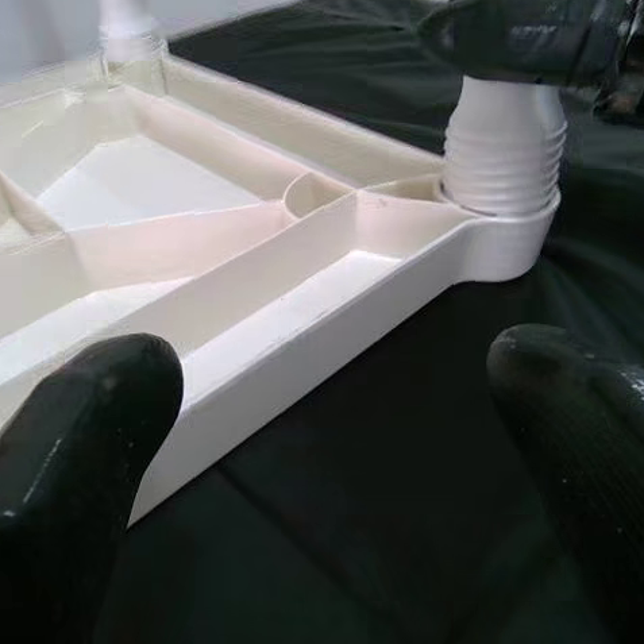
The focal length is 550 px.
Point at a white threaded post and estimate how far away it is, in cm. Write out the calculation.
Location: (506, 127)
Opposite edges: (446, 142), (561, 155)
Size in the image = √((561 - 446)² + (155 - 142)²) = 116 px
Actual size ≈ 4.2 cm
Distance from the camera = focal length · actual size / size in the image = 550 · 4.2 / 116 = 19.9 cm
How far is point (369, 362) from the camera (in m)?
0.19
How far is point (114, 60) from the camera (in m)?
0.38
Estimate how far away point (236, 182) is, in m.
0.29
